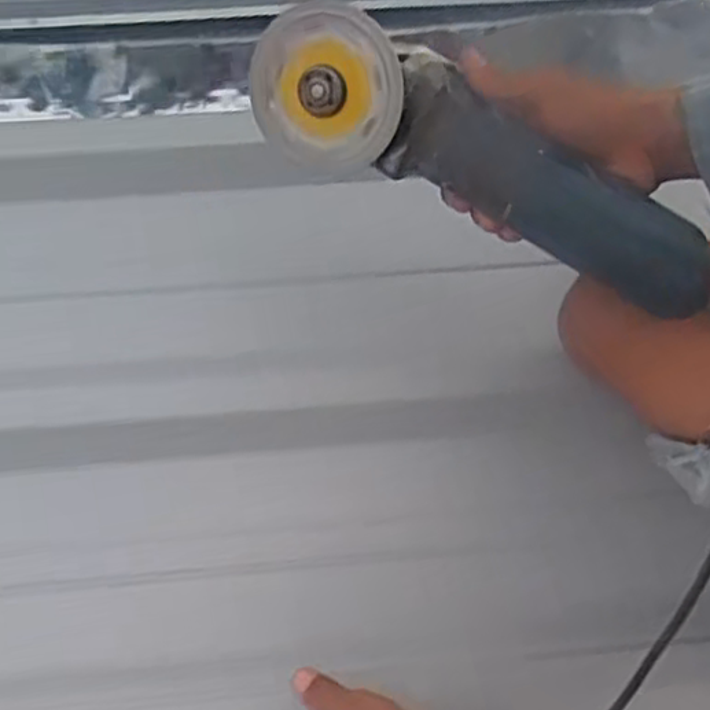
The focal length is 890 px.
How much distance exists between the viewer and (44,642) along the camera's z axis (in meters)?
0.60

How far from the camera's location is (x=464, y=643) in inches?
24.64

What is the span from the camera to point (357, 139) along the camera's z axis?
51.2 cm

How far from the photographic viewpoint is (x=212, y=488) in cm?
65.1

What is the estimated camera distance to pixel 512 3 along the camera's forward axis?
871 mm

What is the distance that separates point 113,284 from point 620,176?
383 mm

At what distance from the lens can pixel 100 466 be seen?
2.115 feet

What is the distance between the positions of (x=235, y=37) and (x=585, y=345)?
0.49 metres

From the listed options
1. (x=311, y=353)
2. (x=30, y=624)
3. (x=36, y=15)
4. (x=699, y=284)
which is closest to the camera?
(x=699, y=284)

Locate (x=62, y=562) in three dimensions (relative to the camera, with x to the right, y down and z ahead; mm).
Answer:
(-205, 145, 621)

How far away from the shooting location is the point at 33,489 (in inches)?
25.01

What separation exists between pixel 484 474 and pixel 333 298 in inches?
6.98

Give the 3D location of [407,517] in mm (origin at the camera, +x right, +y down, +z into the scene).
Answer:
(38, 118, 652)

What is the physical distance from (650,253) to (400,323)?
0.23 m

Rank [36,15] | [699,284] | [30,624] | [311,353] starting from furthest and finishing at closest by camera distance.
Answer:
1. [36,15]
2. [311,353]
3. [30,624]
4. [699,284]

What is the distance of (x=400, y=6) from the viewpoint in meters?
0.86

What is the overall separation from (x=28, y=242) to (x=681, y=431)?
49.5cm

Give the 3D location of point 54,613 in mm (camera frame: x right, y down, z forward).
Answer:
(-206, 177, 609)

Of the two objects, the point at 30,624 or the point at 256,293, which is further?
the point at 256,293

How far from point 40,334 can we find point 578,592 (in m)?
0.44

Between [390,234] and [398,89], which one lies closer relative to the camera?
[398,89]

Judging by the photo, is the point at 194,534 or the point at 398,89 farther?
the point at 194,534

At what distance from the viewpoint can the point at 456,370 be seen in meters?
0.67
